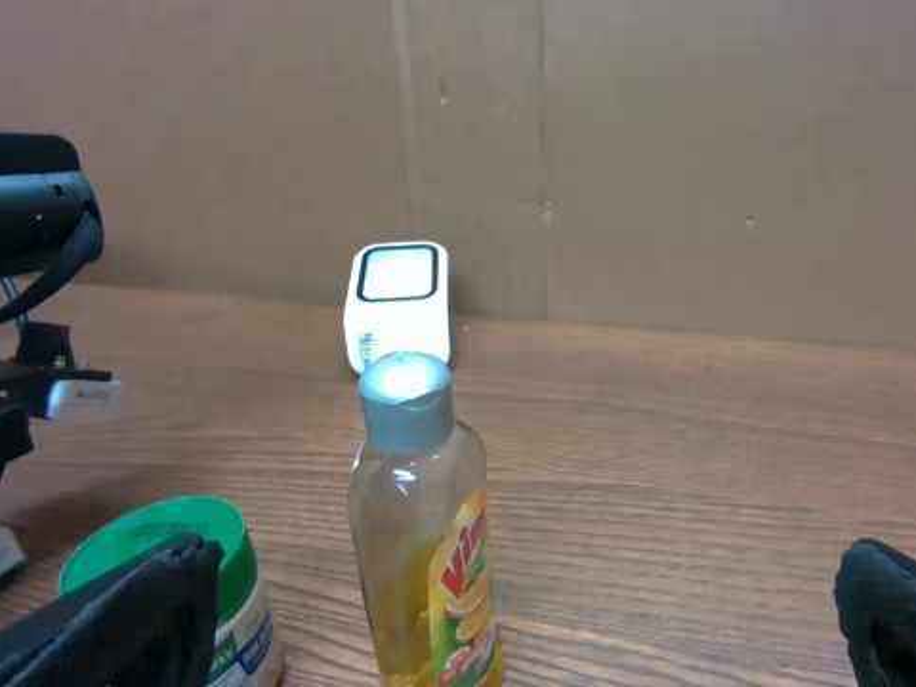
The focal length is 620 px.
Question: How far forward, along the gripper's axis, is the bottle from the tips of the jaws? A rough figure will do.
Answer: 98 mm

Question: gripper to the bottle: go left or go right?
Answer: Left

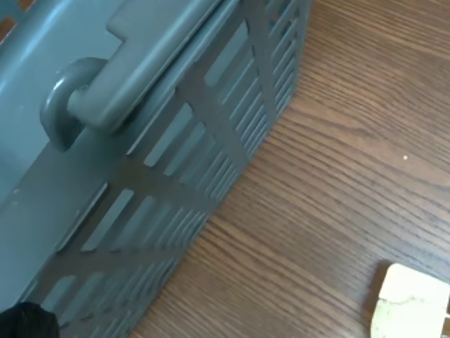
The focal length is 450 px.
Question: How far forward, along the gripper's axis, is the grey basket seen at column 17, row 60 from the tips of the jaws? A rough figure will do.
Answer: 320 mm

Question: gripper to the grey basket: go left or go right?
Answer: Left

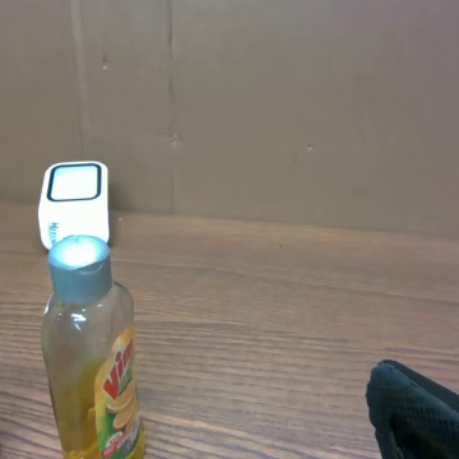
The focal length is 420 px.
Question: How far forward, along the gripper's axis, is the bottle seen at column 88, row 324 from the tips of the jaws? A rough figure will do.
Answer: 99 mm

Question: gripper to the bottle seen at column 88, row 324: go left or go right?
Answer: Left

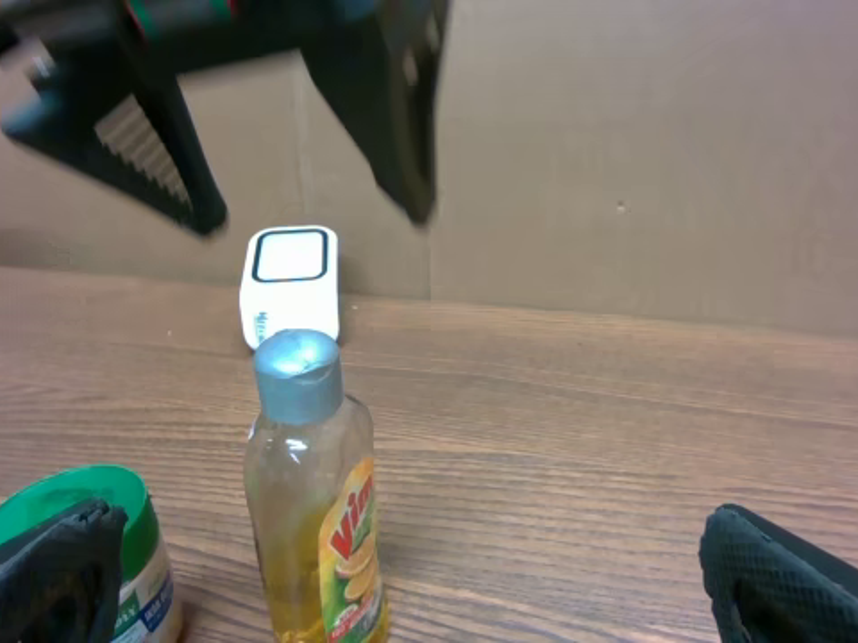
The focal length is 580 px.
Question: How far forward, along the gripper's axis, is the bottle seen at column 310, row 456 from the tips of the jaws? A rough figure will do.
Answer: 99 mm

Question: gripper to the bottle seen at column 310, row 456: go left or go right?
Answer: Left

